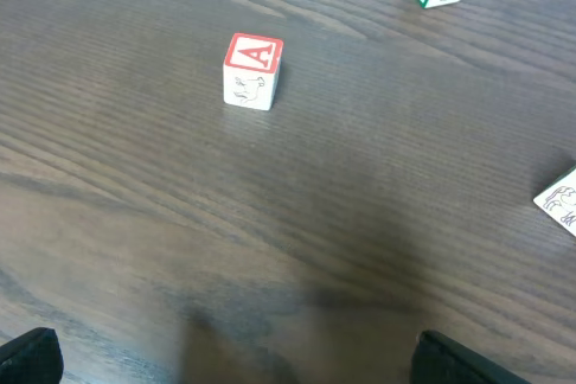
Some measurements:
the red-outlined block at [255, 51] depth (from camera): 0.224 metres
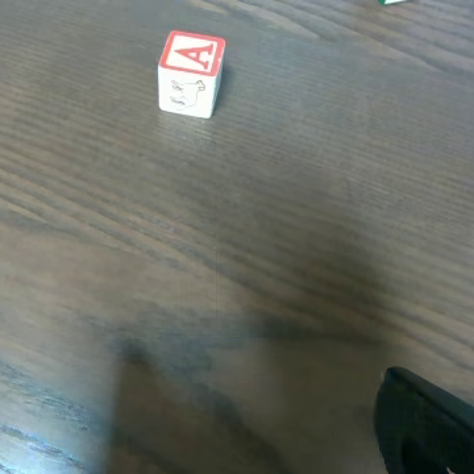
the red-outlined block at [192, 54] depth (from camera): 0.220 metres
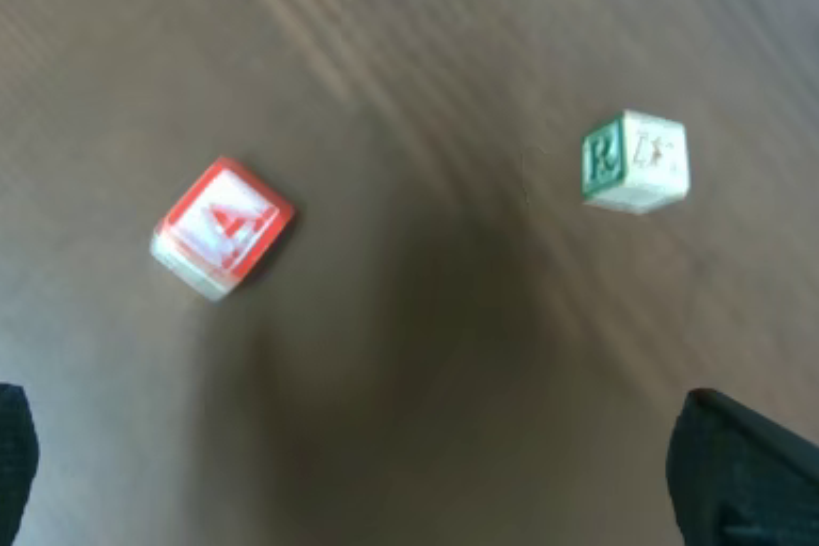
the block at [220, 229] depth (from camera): 0.216 metres
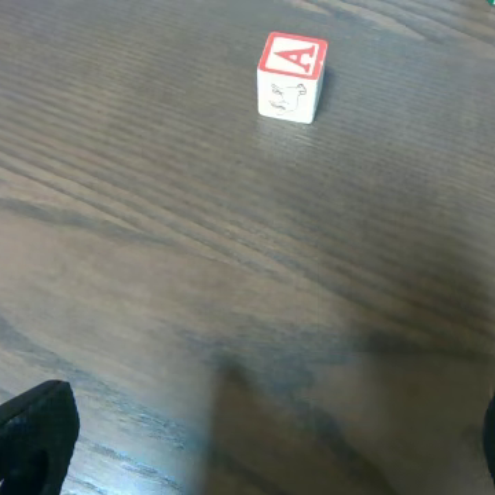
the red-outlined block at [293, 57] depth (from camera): 0.220 metres
